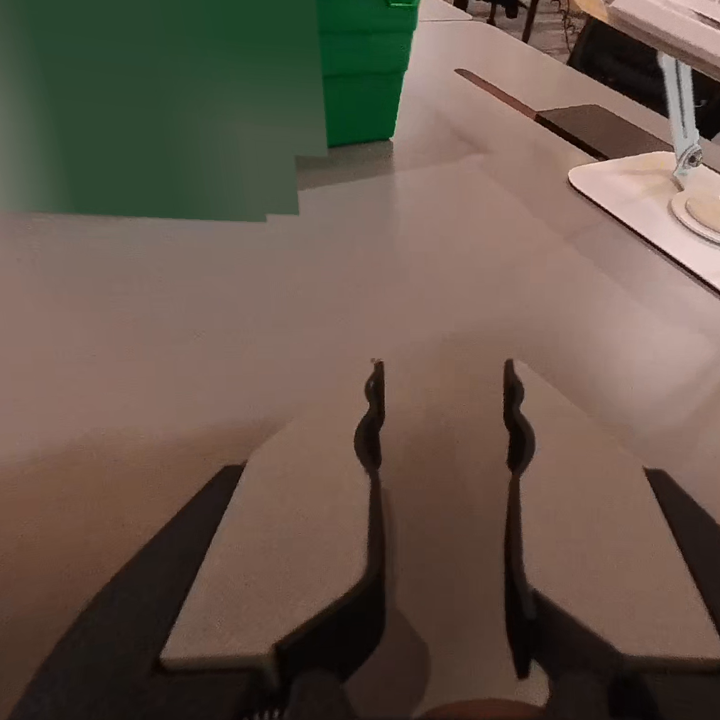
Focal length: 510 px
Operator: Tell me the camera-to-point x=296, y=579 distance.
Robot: I'd say 72 mm.
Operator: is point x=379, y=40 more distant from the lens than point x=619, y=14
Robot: Yes
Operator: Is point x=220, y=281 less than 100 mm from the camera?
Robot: No
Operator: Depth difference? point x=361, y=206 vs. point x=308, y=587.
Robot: Point x=361, y=206 sits 297 mm further back.
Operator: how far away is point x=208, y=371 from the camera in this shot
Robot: 252 mm.
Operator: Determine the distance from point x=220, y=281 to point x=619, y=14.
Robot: Somewhere around 296 mm.
